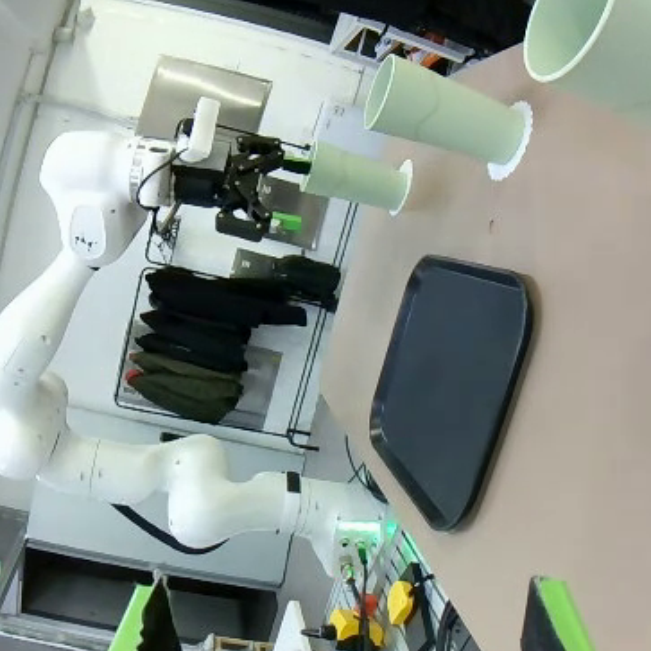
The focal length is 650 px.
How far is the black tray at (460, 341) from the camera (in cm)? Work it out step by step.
Physical size ≈ 26.7 cm
Opposite edges: (412, 501), (482, 265)
Apparent size = √((482 − 412)² + (501 − 265)²) = 246 px
Depth = focal length × physical size ÷ apparent size = 650 × 26.7 ÷ 246 = 70.5 cm
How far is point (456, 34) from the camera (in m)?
2.200
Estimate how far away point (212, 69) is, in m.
3.933
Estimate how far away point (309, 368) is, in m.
4.649
